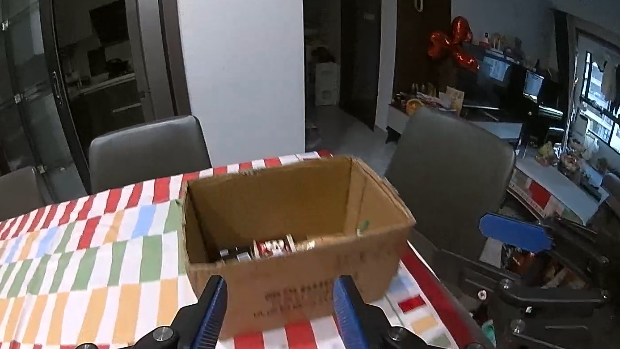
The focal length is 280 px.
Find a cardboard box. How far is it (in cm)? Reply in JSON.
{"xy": [326, 197], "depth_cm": 39.5}
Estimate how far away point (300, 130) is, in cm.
147.9
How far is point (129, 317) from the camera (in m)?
0.337
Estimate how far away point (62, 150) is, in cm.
127.1
